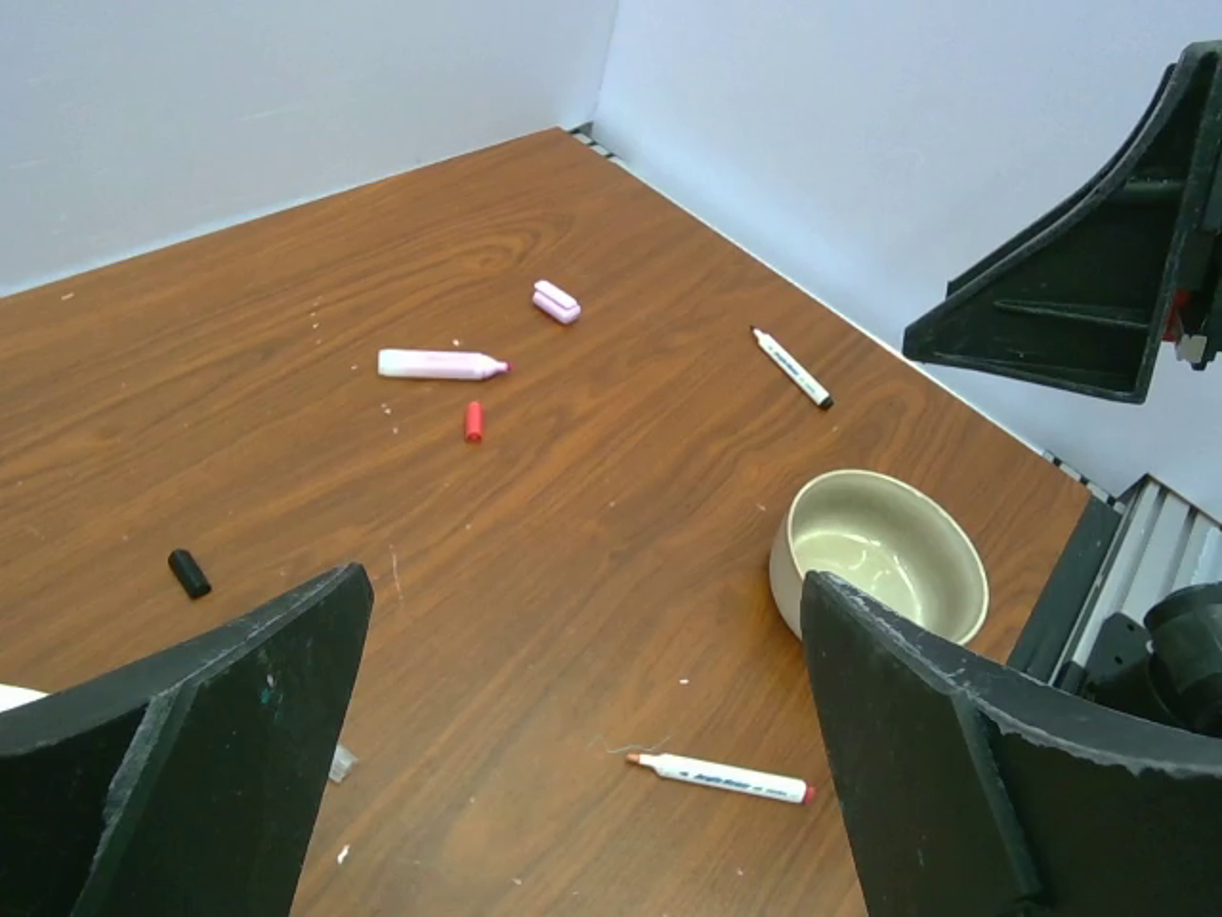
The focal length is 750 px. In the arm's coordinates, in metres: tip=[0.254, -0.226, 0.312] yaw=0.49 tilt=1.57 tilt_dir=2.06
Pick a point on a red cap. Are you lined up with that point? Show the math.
Red cap: at (472, 409)
Spot straight below the gripper: (480, 905)
Offset right in the picture ≈ -0.046 m
Offset up in the picture ≈ 0.324 m
Picture right, in the arm's axes = (cos(yaw), sin(yaw)) = (cos(0.49), sin(0.49)) = (0.882, 0.471)
Picture up, in the arm's axes = (-sin(yaw), cos(yaw)) = (-0.471, 0.882)
Move = offset right · picture right + offset up · picture up = -0.046 · (0.882, 0.471) + 0.324 · (-0.471, 0.882) = (-0.193, 0.264) m
Target = tip + move = (0.254, -0.226) + (-0.193, 0.264) = (0.061, 0.038) m
Distance to move = √((-0.193)² + 0.264²) = 0.327 m
Lined up (within 0.02 m)? 0.327 ≥ 0.02, so no
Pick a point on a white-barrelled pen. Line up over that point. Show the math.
White-barrelled pen: at (669, 765)
Spot straight below the gripper: (480, 905)
Offset right in the picture ≈ 0.099 m
Offset up in the picture ≈ 0.075 m
Picture right, in the arm's axes = (cos(yaw), sin(yaw)) = (cos(0.49), sin(0.49)) = (0.882, 0.471)
Picture up, in the arm's axes = (-sin(yaw), cos(yaw)) = (-0.471, 0.882)
Move = offset right · picture right + offset up · picture up = 0.099 · (0.882, 0.471) + 0.075 · (-0.471, 0.882) = (0.052, 0.113) m
Target = tip + move = (0.254, -0.226) + (0.052, 0.113) = (0.306, -0.113) m
Distance to move = √(0.052² + 0.113²) = 0.124 m
Already lined up (within 0.02 m)? 0.124 ≥ 0.02, so no
